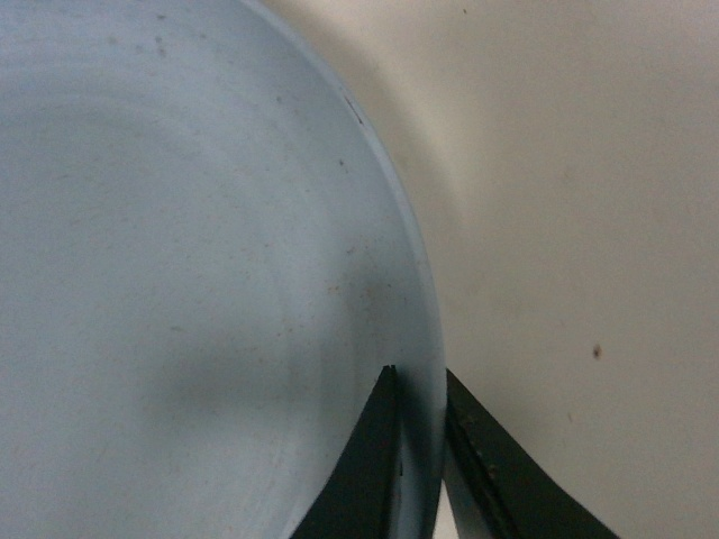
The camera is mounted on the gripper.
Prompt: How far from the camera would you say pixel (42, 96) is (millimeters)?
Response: 124

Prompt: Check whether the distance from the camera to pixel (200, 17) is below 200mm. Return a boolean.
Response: true

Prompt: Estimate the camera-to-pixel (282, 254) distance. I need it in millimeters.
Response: 113

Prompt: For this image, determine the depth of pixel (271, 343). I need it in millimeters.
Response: 111

